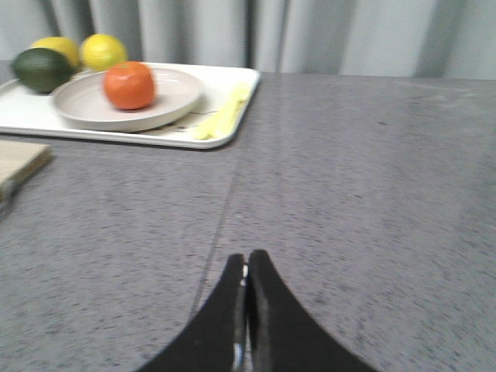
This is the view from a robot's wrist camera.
Pushing the orange at pixel [128, 80] leftward: does that bring it nearer the image centre? -> No.
With sorted(objs, key=lambda o: o.x), would the orange at pixel [128, 80] appear after or before a detection at the image's centre column? -> Before.
